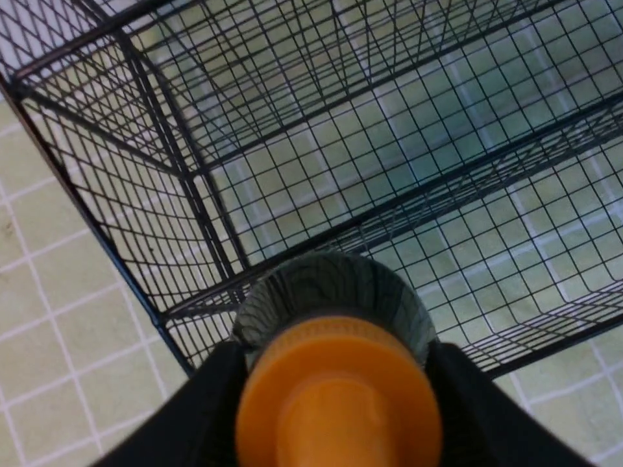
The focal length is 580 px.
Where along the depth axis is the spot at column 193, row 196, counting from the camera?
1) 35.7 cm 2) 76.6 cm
1
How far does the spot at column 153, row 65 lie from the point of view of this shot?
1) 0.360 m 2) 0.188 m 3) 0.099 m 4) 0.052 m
1
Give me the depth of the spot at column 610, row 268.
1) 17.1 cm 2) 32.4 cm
2
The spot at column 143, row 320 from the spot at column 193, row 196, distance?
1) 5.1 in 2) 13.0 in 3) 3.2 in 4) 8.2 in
3
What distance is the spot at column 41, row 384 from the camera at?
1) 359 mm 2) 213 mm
1
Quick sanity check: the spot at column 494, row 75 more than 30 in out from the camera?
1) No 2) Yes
1
